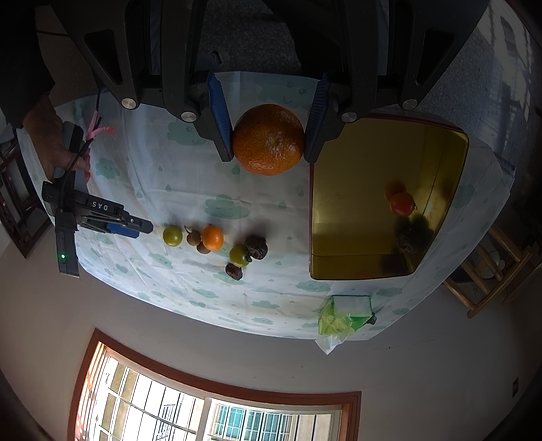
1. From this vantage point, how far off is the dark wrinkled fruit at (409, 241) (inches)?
~9.9 in
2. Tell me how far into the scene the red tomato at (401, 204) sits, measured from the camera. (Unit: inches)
~8.7 in
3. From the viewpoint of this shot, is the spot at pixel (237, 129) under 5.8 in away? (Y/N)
Y
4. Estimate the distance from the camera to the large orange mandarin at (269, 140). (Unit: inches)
~3.9 in
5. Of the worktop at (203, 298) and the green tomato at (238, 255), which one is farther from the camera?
the worktop
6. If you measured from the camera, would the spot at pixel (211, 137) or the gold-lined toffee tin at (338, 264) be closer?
the spot at pixel (211, 137)
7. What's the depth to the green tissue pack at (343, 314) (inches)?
~15.0 in
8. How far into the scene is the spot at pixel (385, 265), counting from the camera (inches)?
~11.5 in
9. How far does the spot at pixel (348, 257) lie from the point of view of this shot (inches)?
~12.6 in
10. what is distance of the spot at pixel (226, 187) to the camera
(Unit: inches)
~10.7 in
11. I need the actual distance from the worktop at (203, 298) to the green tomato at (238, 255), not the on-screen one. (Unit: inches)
~11.5 in
